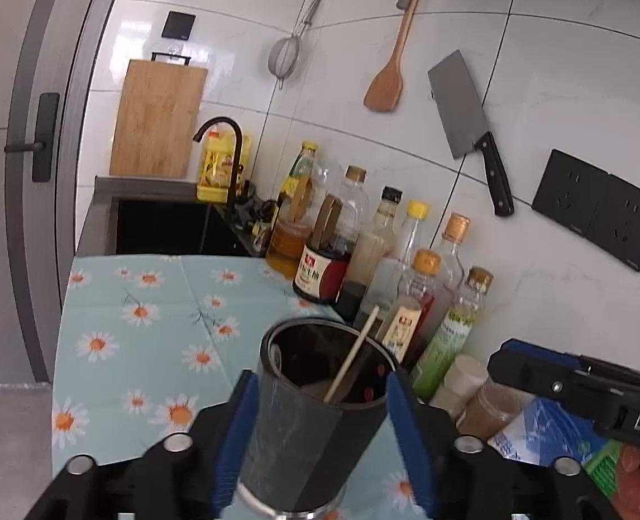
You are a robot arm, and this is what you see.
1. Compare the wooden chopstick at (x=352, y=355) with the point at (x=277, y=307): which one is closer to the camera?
It looks like the wooden chopstick at (x=352, y=355) is nearer.
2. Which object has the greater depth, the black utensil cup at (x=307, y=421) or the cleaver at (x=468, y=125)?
The cleaver is farther.
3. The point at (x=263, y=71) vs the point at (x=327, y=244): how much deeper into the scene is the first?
It's 39 centimetres farther away.
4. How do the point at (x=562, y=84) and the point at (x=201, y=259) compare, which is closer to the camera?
The closer one is the point at (x=562, y=84).
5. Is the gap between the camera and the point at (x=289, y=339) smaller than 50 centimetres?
Yes.
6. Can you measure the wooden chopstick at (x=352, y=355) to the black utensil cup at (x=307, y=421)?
About 9 centimetres, straight-line.
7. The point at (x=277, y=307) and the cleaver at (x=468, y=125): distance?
Somewhere around 44 centimetres.
